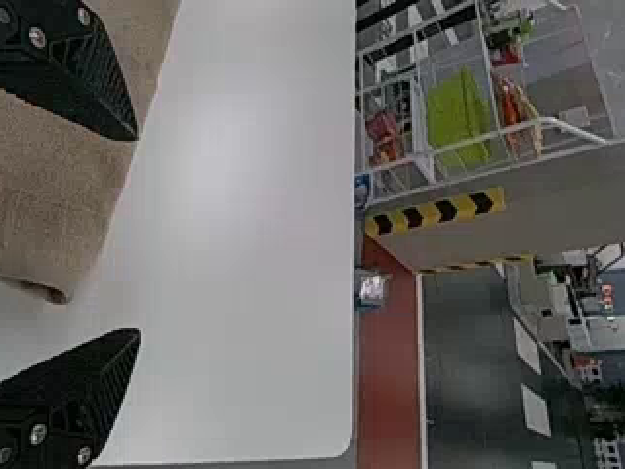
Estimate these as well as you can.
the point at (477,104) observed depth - 177.9 cm
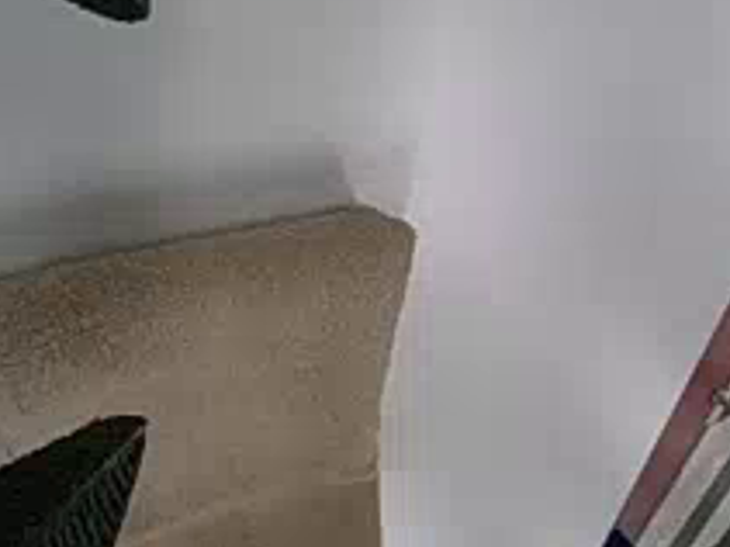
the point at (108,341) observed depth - 28.3 cm
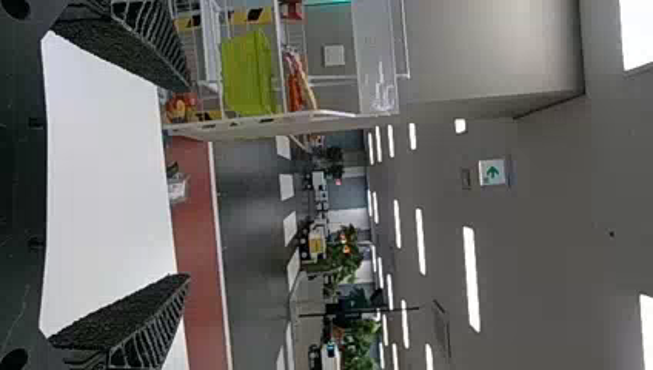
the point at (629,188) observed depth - 183.3 cm
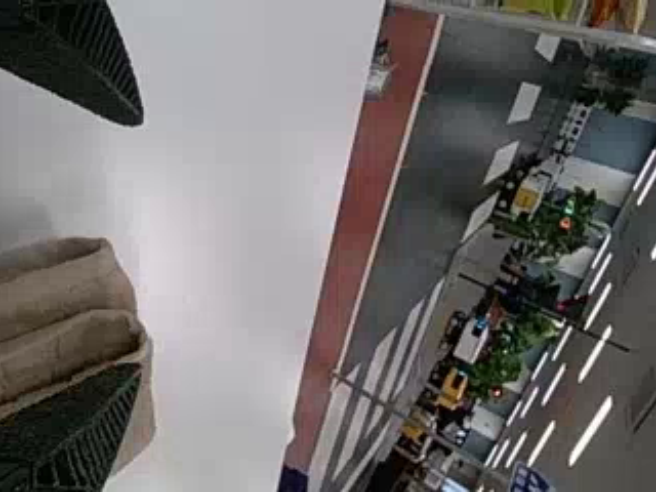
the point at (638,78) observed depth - 1027.5 cm
